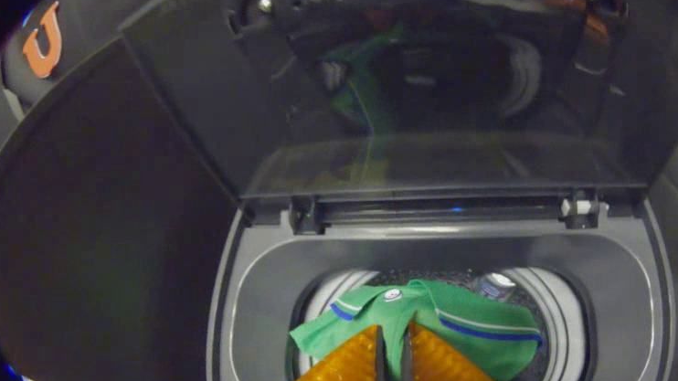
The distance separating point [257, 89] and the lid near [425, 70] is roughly 0.106 m.
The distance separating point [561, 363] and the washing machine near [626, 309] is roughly 0.080 m.
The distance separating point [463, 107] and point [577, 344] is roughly 0.244 m.
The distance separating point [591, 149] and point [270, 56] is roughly 0.223 m.
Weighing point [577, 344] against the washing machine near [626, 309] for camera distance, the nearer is the washing machine near [626, 309].
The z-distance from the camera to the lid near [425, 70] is 0.146 m.
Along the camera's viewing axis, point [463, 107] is 0.159 m out.
